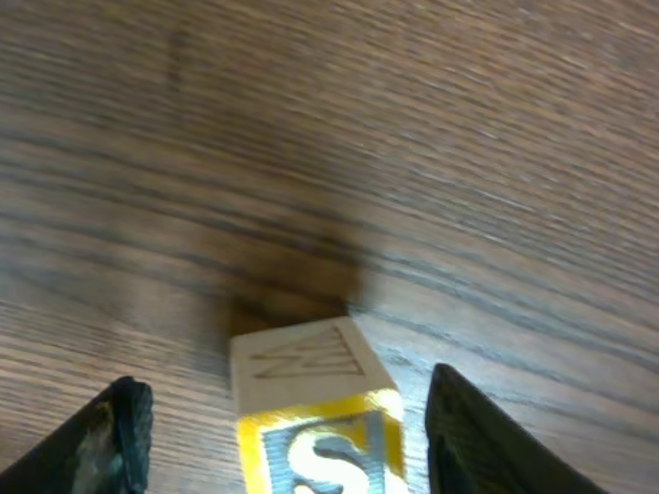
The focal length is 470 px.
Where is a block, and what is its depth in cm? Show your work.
Pixel: (318, 401)
Edges: (238, 418), (401, 402)
Size in pixels = √((401 - 238)² + (418 - 402)²) = 164 px
Real size ≈ 3.0 cm
Depth = focal length × real size / size in pixels = 470 × 3.0 / 164 = 8.6 cm
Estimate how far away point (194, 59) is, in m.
0.095
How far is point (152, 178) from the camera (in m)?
0.100
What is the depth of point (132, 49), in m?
0.093
